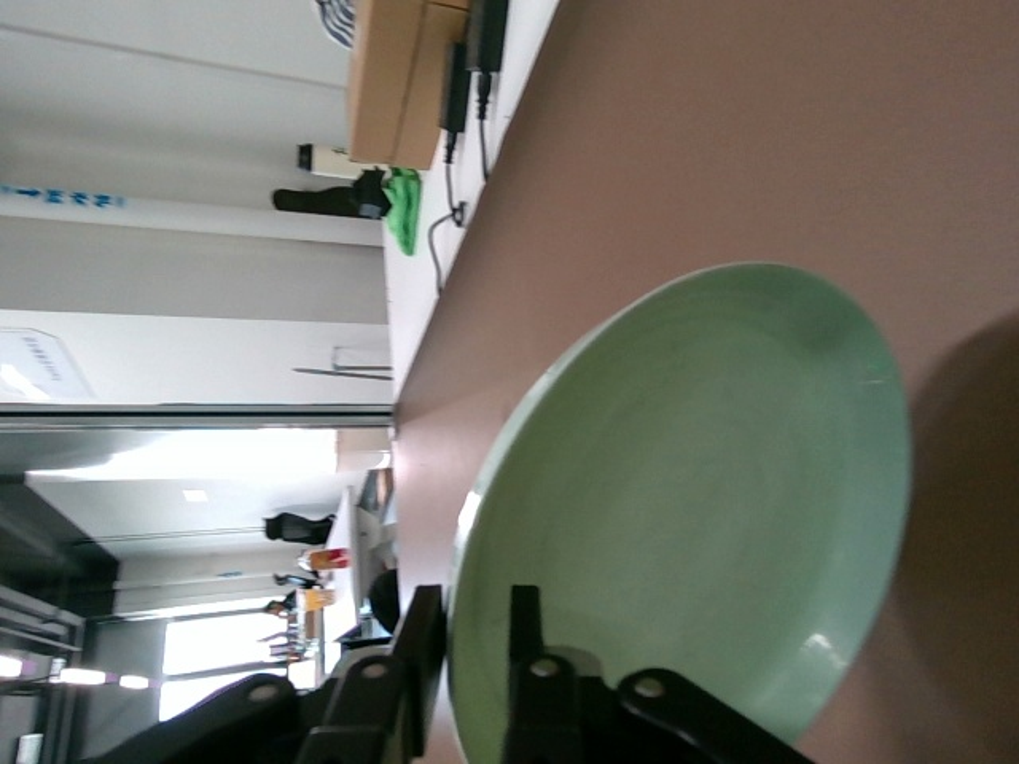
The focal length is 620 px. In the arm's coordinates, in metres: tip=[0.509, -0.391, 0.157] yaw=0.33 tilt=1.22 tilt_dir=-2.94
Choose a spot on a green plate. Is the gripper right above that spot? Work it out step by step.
Green plate: at (694, 484)
Where the gripper would land: (837, 569)
Gap right in the image ≈ -0.005 m
Gap up in the image ≈ 0.031 m
Image right, in the arm's axes = (cos(yaw), sin(yaw)) = (cos(0.33), sin(0.33)) = (0.946, 0.324)
Image up, in the arm's axes = (-sin(yaw), cos(yaw)) = (-0.324, 0.946)
Move = gap right * image right + gap up * image up = -0.005 * (0.946, 0.324) + 0.031 * (-0.324, 0.946) = (-0.015, 0.028) m
Target = tip + move = (0.509, -0.391) + (-0.015, 0.028) = (0.494, -0.363) m
Distance to move = sqrt((-0.015)^2 + 0.028^2) = 0.032 m
Lined up (within 0.02 m)? 0.032 >= 0.02, so no
